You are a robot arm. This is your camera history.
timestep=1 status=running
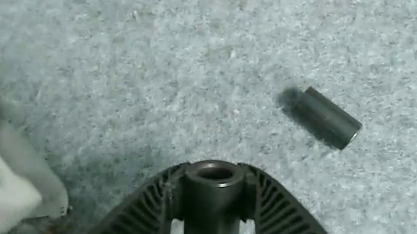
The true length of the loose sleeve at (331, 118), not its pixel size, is 0.035 m.
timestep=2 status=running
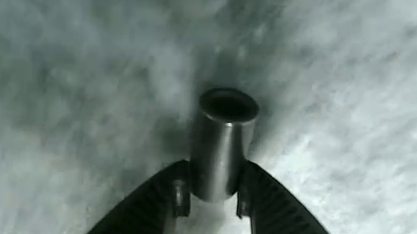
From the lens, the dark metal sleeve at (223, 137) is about 0.098 m away.
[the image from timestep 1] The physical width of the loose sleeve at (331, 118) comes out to 0.020 m.
